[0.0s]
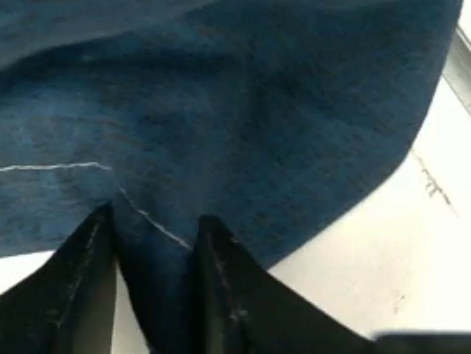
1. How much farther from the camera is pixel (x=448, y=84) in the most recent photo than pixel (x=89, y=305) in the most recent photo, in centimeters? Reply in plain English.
7.1 centimeters behind.
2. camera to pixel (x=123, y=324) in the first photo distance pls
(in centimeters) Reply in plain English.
15.7 centimeters or so.
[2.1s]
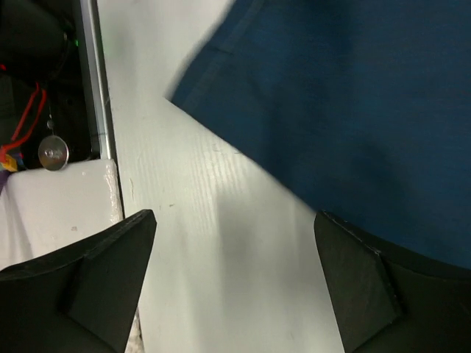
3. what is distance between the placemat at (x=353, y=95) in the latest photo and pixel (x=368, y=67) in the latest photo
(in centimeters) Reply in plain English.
approx 2.4 centimeters
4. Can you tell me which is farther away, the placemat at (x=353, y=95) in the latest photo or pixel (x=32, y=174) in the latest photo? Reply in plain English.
Pixel (x=32, y=174) in the latest photo is further away.
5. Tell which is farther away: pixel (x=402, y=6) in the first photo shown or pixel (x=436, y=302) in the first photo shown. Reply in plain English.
Pixel (x=436, y=302) in the first photo shown is further away.
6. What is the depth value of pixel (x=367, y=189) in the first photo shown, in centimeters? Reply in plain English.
Pixel (x=367, y=189) in the first photo shown sits about 15.0 centimeters away.
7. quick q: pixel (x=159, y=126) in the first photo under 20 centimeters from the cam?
yes
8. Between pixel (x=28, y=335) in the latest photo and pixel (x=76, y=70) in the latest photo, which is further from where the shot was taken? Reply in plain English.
Pixel (x=76, y=70) in the latest photo, by depth.
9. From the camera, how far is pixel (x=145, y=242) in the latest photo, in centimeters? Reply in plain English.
Approximately 13.3 centimeters.
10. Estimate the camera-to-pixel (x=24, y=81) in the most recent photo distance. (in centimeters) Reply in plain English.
Close to 24.3 centimeters.
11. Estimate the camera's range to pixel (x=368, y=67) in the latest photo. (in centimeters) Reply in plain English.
Looks like 21.1 centimeters.
